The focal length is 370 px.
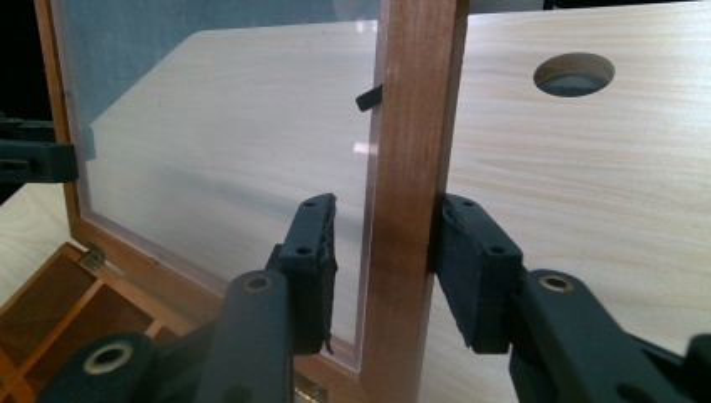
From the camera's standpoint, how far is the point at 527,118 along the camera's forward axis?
0.810 feet

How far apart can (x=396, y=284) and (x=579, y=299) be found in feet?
0.135

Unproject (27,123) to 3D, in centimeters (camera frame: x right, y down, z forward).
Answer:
(-22.5, -5.3, 24.9)

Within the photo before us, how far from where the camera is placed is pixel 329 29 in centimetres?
10.6

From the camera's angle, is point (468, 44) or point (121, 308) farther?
point (468, 44)

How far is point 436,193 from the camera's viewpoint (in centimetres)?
8.9

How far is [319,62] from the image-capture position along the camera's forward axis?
11.2 cm

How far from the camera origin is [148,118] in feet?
0.625

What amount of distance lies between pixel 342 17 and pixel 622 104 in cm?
21.4

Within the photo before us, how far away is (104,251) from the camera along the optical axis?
0.224m

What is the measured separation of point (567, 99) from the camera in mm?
245

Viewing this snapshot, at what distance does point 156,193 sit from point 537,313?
7.60 inches

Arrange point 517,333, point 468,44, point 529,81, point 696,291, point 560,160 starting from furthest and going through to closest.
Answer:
point 468,44, point 529,81, point 560,160, point 696,291, point 517,333

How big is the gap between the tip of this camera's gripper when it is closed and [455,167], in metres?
0.145

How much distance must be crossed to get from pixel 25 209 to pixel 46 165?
0.278m

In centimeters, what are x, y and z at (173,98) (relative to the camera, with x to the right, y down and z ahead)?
(-8.9, -5.1, 17.9)

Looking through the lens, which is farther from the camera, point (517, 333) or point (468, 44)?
point (468, 44)

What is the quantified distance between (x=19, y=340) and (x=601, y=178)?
378 mm

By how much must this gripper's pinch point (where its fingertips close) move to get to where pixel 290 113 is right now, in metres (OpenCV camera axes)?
(-0.031, -0.038, 0.016)

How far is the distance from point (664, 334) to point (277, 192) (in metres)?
0.171

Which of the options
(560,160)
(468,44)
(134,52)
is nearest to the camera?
(134,52)

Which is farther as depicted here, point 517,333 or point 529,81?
point 529,81

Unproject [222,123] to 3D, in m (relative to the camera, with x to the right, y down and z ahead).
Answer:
(-0.060, -0.035, 0.164)

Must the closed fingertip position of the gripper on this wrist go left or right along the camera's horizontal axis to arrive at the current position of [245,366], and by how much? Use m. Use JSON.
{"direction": "left", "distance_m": 0.024}

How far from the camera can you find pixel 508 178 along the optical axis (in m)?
0.223

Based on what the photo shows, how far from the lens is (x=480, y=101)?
0.891ft

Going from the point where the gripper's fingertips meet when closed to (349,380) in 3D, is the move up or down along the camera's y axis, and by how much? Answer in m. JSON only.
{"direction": "down", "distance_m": 0.047}
